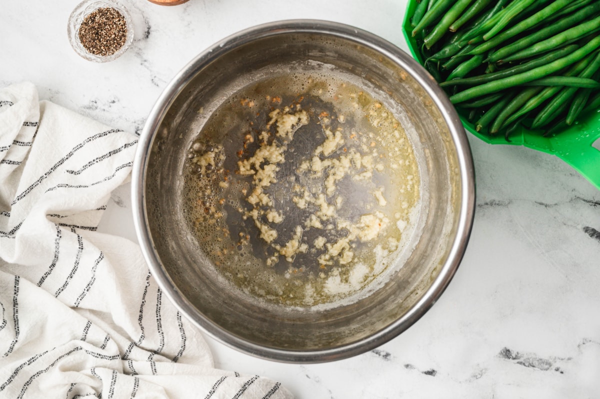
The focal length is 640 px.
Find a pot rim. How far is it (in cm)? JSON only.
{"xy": [366, 43], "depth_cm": 41.9}
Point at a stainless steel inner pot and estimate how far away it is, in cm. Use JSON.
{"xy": [283, 320], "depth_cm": 47.5}
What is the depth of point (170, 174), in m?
0.473
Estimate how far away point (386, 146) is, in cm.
48.7
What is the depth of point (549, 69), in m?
0.424
